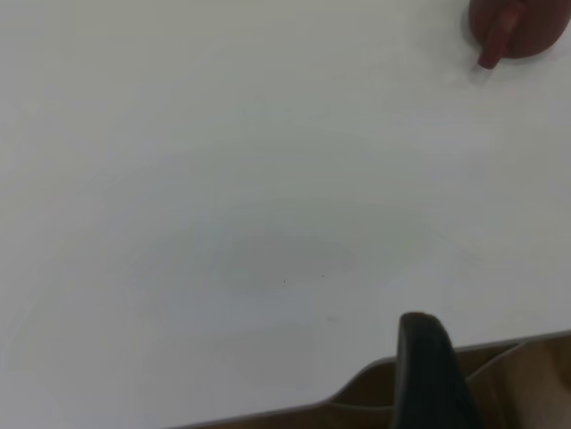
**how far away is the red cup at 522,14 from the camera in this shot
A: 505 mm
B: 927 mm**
A

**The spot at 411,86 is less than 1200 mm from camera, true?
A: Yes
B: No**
A

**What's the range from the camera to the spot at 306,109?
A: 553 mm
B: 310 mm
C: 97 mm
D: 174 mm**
A

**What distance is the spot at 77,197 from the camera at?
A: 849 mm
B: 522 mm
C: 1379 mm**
B

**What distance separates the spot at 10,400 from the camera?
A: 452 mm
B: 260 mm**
A

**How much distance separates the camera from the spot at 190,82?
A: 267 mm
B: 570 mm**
B

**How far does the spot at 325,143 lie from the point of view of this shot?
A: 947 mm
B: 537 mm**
B

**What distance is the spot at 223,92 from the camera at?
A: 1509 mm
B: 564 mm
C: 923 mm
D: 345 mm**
B

